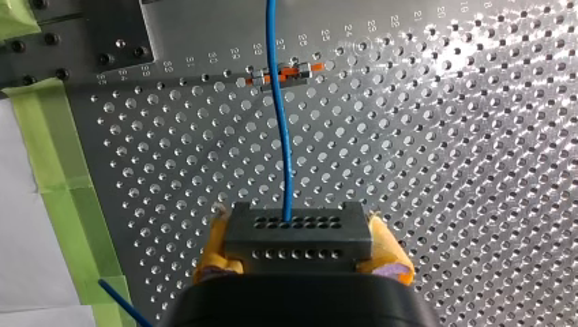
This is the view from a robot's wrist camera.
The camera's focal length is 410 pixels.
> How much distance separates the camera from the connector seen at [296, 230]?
11.9 cm
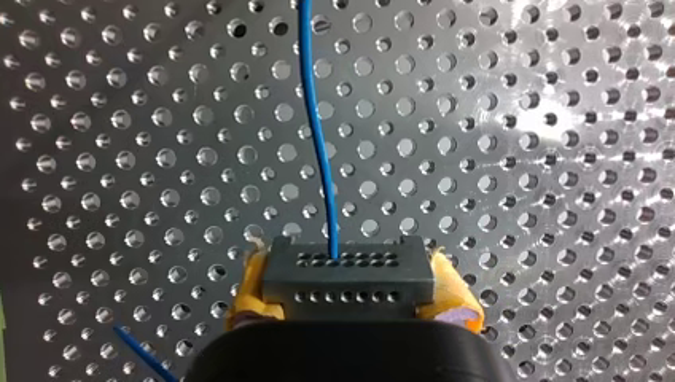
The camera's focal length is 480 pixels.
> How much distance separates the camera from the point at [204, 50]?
23.2 cm
